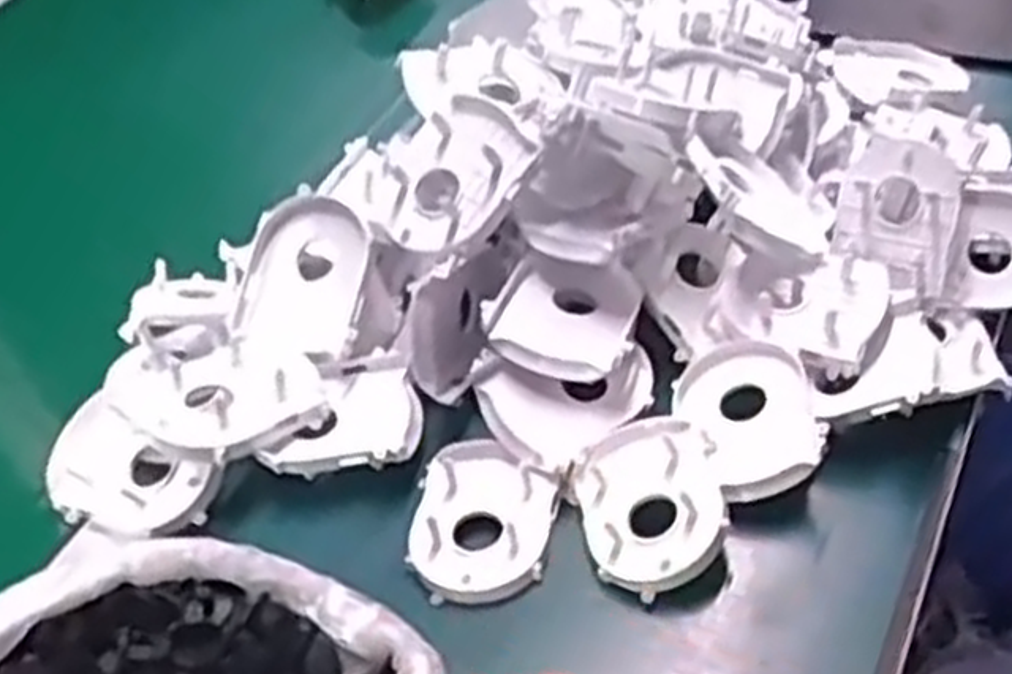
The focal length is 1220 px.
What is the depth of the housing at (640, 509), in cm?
56.7
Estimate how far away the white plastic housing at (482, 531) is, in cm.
57.5
